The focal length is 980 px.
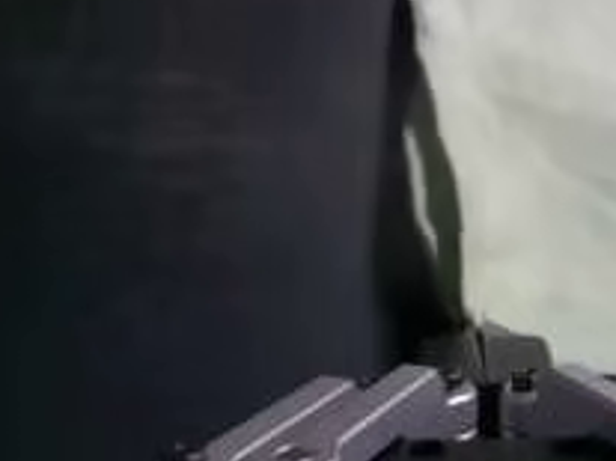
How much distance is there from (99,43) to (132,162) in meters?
0.054

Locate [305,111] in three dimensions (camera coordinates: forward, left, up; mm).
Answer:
(295, 0, 36)

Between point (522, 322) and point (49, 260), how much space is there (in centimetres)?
11.8

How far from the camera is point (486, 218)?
267 mm

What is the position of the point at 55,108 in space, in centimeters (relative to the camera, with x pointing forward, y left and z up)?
(28.6, 7.1, 3.5)

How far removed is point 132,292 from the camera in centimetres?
24.5

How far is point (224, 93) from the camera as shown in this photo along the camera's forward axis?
297 mm

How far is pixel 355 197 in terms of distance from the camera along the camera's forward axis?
27.1 centimetres

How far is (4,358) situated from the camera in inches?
9.12

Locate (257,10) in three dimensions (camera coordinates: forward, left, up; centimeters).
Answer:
(32.8, 1.7, 7.4)

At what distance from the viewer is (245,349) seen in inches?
9.30

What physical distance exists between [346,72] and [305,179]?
51 mm

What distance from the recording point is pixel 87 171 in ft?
0.890

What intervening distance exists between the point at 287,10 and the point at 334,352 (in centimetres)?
13.9

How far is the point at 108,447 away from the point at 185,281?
46 millimetres

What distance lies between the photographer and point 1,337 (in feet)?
0.771

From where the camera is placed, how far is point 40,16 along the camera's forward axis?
314 millimetres
